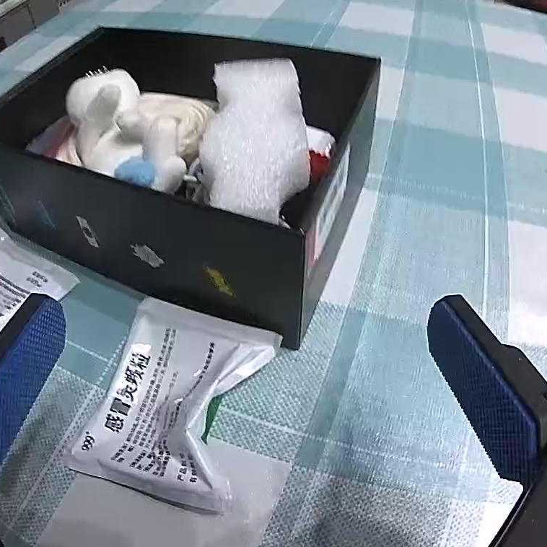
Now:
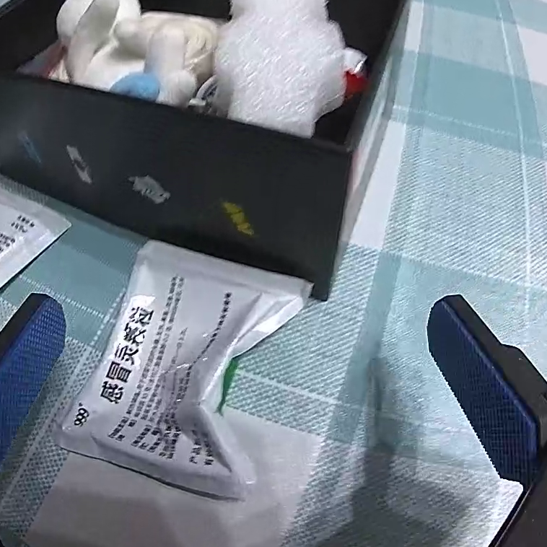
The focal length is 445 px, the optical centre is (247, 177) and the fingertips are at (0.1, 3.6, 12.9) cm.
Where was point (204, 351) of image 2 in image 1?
[191, 390]
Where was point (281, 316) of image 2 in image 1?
[256, 362]
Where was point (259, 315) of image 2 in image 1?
[237, 361]
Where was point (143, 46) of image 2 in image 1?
[142, 134]
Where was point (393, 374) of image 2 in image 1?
[354, 411]
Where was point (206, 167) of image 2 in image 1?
[193, 241]
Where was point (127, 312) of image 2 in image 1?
[128, 357]
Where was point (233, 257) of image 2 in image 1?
[217, 313]
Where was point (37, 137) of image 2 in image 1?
[49, 205]
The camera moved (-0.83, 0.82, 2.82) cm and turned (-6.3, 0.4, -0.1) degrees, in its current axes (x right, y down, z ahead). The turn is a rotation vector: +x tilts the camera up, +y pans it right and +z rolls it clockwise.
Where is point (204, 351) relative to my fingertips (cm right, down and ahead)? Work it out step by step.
Match in image 1: (191, 390)
Lens distortion: too large to triangulate
Depth by eye ≈ 12.8 cm
Right of the camera ≈ -1.3 cm
Down from the camera ≈ 5.3 cm
Offset = (right, down, depth) - fingertips = (-1.3, 5.3, 12.8) - (0.1, 3.6, 12.9) = (-1.4, 1.7, -0.1) cm
If I closed now, would that point be between the fingertips? maybe
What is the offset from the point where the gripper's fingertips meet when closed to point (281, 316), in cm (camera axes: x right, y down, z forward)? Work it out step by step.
Match in image 1: (256, 362)
Lens distortion: noticeable, but triangulation still works here
Without the rotation = (256, 362) rotated by (6.3, -0.4, 0.1) degrees = (252, 307)
Disparity in x = 252 - 281 = -29 px
Pixels from centre = 252 - 247 = 5 px
Depth = (focal length × move right - pixels from centre × move ahead) / disparity = (445 × (-0.83) - 5 × 2.82) / (-29) = (-369.35 - 14.1) / (-29) = -383.45 / (-29) = 13.2 cm
Right of the camera ≈ 1.0 cm
Down from the camera ≈ 4.3 cm
Offset = (right, down, depth) - fingertips = (1.0, 4.3, 13.2) - (0.1, 3.6, 12.9) = (0.9, 0.7, 0.3) cm
If I closed now, would that point be between the fingertips? yes
